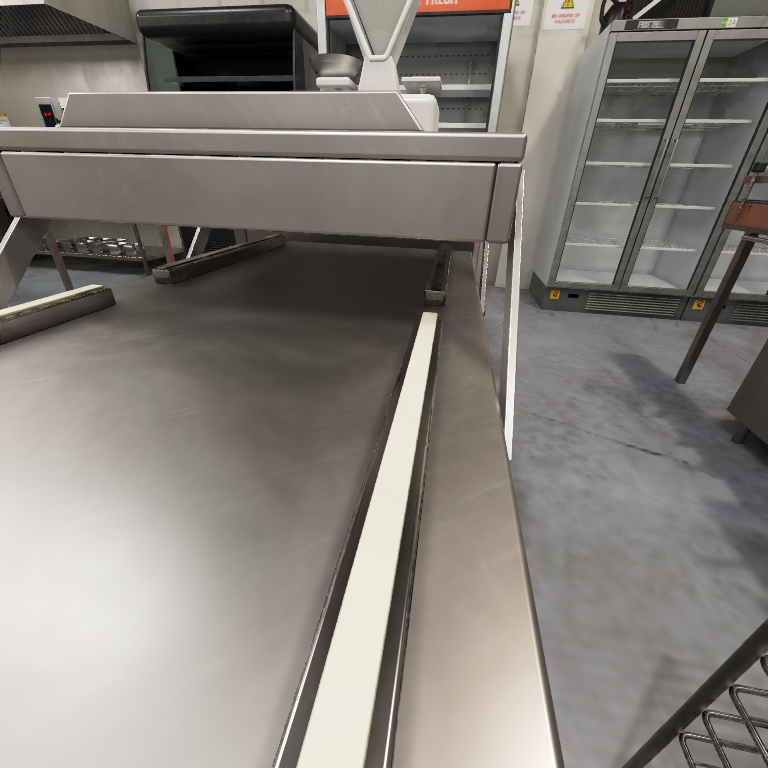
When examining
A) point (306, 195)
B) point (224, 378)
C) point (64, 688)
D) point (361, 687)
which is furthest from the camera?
point (306, 195)

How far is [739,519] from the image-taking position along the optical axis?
1.211m

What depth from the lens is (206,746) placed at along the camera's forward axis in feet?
0.414

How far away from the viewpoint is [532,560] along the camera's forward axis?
105.7cm

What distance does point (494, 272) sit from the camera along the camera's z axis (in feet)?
12.607

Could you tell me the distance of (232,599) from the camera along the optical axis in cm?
17.0

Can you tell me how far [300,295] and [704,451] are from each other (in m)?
1.795

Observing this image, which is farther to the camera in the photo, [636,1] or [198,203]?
[636,1]

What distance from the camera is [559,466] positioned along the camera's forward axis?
1415 mm

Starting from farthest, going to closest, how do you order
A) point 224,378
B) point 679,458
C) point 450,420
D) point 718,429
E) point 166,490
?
point 718,429
point 679,458
point 224,378
point 450,420
point 166,490

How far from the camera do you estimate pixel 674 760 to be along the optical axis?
0.695 metres

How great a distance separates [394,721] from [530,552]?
1130 mm

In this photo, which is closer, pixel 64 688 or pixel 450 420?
pixel 64 688

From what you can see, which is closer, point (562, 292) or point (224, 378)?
point (224, 378)

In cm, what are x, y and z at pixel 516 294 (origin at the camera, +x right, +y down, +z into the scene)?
(14.0, -9.5, 38.4)

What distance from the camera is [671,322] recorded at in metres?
2.992

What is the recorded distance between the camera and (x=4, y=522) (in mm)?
204

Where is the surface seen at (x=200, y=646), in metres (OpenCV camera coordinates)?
(-0.078, 0.111, 0.153)

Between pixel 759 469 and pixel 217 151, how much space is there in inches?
80.68

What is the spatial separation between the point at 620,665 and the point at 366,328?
978 mm

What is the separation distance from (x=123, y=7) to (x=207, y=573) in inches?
203.12

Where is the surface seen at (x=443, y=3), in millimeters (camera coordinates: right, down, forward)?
(374, -2393, 2278)

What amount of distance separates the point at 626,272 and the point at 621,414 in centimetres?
175.2
